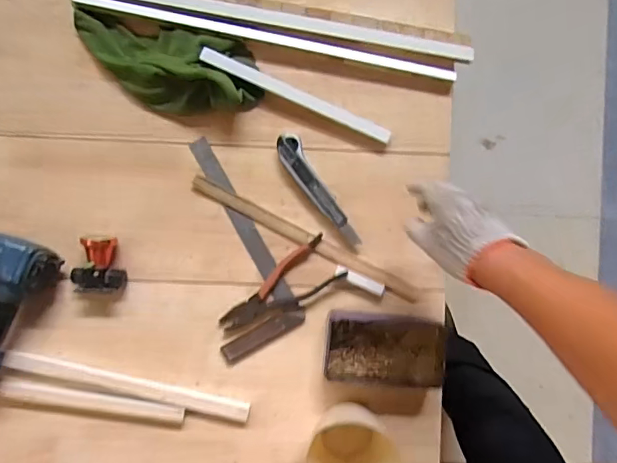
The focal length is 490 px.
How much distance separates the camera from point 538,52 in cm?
118.0

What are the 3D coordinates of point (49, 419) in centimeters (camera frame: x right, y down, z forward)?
(-38.2, 27.8, 74.4)

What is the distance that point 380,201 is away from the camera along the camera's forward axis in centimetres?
74.3

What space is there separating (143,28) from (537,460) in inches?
31.25

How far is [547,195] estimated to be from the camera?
47.89 inches

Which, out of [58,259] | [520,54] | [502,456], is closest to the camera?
[502,456]

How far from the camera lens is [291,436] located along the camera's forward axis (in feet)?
2.40

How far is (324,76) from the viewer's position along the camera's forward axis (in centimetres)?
74.0

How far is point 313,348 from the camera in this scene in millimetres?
740

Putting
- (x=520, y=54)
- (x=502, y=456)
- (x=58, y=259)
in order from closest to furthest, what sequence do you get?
1. (x=502, y=456)
2. (x=58, y=259)
3. (x=520, y=54)

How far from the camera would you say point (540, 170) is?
3.992 feet

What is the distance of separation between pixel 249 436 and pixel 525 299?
0.48 m

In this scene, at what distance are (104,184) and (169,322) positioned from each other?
23.0 centimetres

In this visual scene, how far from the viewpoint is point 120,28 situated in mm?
729

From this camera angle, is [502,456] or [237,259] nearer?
[502,456]

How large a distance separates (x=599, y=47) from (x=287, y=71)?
0.89 m

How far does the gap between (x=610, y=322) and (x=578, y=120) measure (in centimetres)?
101.2

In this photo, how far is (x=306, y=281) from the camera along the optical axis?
28.89 inches

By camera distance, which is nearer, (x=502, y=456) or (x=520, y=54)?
(x=502, y=456)

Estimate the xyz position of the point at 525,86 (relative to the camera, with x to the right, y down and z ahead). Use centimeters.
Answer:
(53.9, -35.9, 120.1)

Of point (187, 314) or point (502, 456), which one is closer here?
point (502, 456)

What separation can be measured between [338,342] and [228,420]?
196 mm

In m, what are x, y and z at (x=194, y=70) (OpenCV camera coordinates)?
(-0.156, -0.221, 0.684)
